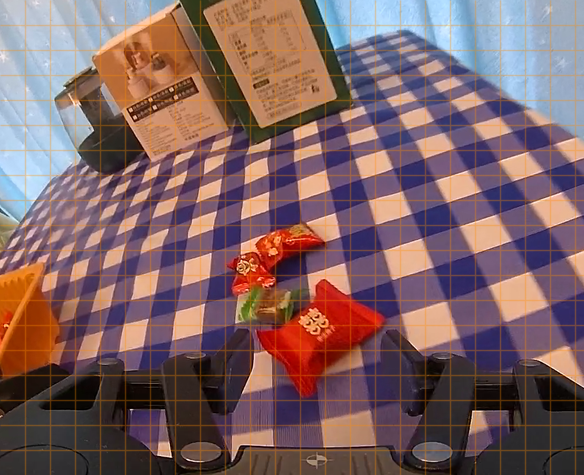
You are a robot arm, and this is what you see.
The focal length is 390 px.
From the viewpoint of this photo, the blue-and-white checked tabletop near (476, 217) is 0.252m away.
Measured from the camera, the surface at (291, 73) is 0.395m away.
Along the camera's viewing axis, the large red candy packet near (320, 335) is 0.207m out.
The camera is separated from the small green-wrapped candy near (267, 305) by 0.252m.
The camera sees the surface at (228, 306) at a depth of 0.282m.
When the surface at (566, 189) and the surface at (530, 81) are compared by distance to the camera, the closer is the surface at (566, 189).
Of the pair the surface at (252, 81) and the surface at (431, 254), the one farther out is the surface at (252, 81).
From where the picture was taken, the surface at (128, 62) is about 0.447m away.
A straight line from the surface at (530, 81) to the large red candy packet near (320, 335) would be 0.706m long.
